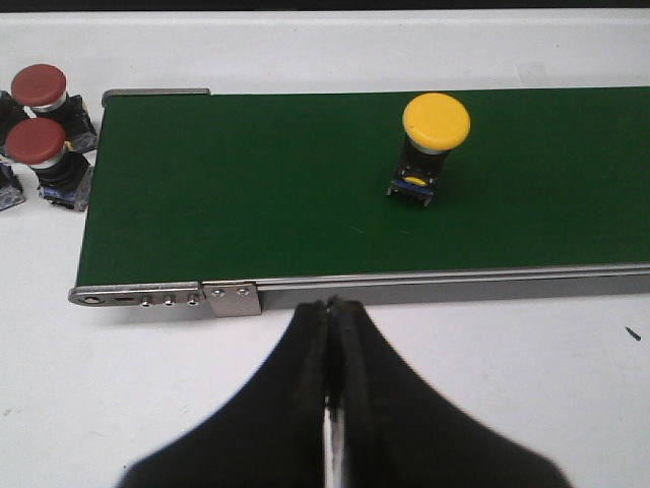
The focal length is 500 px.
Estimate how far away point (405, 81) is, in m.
0.48
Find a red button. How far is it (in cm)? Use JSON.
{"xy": [39, 85], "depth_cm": 36.2}
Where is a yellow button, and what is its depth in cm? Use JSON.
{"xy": [437, 119], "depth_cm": 28.4}
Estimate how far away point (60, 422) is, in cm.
33.4
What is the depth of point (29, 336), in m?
0.36
